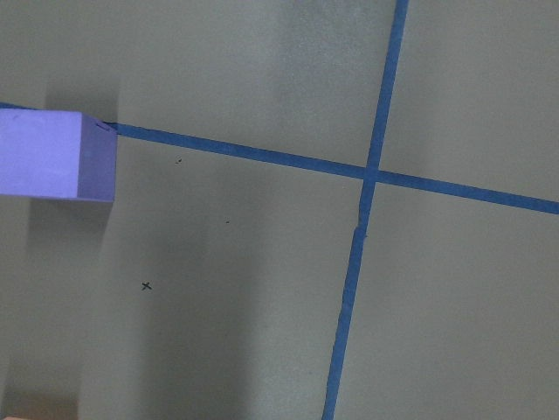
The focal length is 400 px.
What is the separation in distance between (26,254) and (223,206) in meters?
0.167

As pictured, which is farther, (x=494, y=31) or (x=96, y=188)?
(x=494, y=31)

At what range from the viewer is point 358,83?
335mm

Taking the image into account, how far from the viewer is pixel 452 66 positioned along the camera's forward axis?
1.101ft

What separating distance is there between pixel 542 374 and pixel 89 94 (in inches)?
17.30

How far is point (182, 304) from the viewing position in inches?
13.04

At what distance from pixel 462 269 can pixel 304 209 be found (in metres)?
0.139

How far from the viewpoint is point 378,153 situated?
0.334 m

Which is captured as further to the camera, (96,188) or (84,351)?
(84,351)

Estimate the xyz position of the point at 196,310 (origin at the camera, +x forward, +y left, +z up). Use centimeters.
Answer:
(33.1, 6.9, -8.3)

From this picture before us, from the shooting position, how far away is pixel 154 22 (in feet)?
1.107

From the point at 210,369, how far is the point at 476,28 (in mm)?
358

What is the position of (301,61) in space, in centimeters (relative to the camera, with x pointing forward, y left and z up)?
(33.6, -1.8, 12.2)

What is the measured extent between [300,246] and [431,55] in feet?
0.631

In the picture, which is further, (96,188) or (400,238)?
(400,238)

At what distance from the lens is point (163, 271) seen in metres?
0.332

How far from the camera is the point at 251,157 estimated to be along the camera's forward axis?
33.4 cm

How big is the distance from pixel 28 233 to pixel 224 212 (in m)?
0.163

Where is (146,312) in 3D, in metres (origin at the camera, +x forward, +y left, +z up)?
(0.331, 0.110, -0.085)

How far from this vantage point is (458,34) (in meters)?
0.336

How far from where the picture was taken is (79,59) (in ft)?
1.104
